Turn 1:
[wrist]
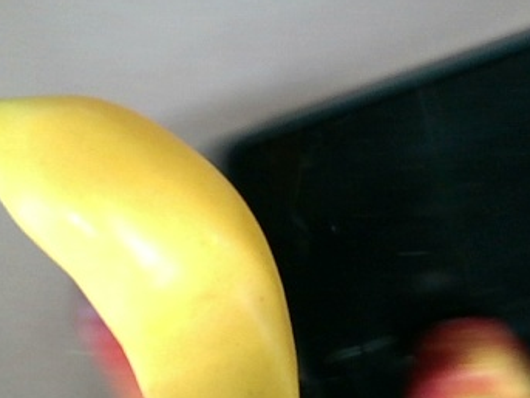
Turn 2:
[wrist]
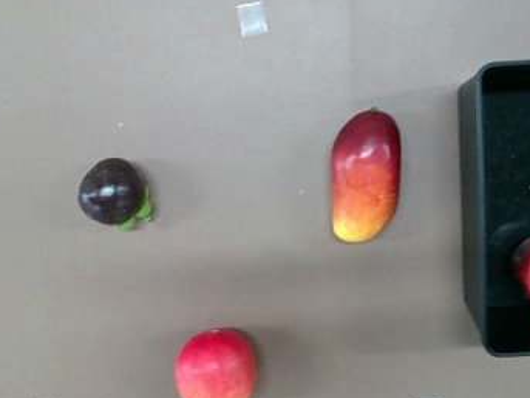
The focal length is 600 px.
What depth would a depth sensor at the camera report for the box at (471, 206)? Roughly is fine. 526 mm.
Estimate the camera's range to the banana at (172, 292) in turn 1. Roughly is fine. 120 mm.
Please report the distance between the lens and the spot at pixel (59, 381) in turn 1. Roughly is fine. 392 mm.
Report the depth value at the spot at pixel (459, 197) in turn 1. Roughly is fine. 347 mm.
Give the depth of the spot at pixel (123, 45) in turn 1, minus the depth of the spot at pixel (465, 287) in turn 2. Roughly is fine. -241 mm.
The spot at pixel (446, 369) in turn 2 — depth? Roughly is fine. 599 mm.
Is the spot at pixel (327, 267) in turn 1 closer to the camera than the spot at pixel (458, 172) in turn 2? Yes.
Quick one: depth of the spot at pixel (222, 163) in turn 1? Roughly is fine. 349 mm.
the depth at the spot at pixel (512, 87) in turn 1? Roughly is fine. 328 mm.
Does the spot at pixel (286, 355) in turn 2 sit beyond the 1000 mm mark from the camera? No.
